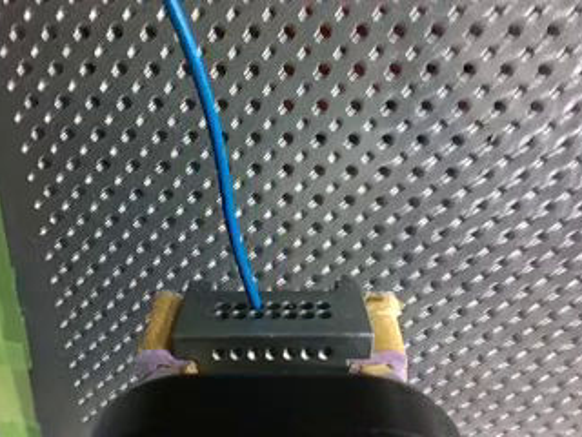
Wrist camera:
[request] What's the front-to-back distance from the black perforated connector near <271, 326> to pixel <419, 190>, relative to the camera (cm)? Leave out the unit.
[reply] 23.7
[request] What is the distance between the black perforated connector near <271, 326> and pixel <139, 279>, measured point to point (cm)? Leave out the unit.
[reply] 30.6
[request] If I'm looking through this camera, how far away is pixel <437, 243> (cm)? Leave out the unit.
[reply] 36.1
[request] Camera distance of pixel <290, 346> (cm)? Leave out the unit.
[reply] 10.8
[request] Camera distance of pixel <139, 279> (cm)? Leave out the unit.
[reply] 39.4
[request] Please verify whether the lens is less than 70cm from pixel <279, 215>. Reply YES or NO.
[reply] YES
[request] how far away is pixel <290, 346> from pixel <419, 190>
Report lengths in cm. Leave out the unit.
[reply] 25.4
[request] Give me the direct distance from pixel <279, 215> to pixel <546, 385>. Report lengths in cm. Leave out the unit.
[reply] 23.2
